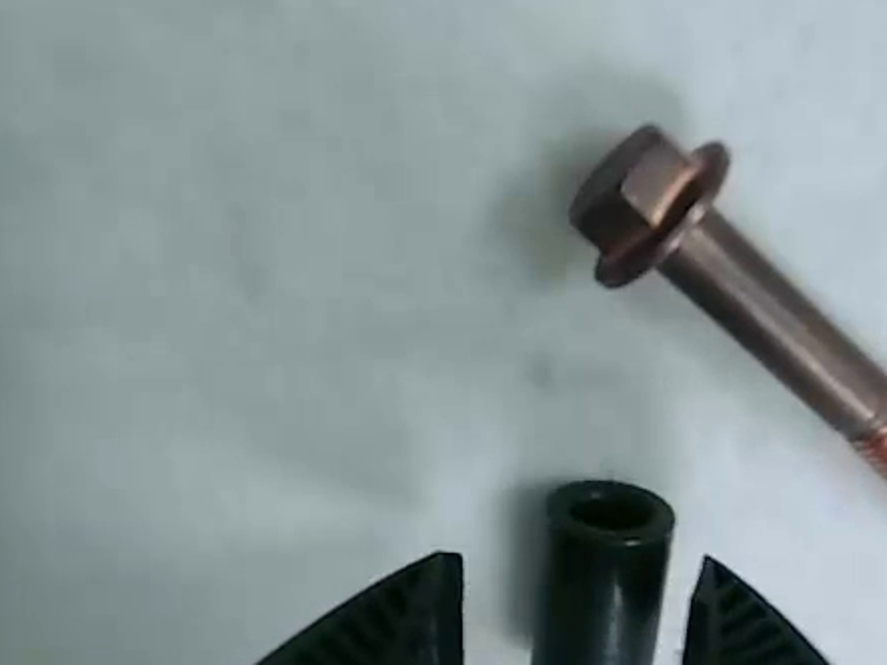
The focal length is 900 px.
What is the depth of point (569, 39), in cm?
10.5
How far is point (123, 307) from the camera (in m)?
0.119
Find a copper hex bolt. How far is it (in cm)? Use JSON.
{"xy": [785, 357], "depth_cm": 11.1}
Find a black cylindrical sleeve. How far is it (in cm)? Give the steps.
Pixel: (597, 607)
Edges: (537, 607), (659, 618)
Size in the image = sqrt((659 - 537)**2 + (618 - 607)**2) = 122 px
True size ~ 1.7 cm
Depth = focal length * true size / size in the image = 900 * 1.7 / 122 = 12.5 cm
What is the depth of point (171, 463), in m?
0.128
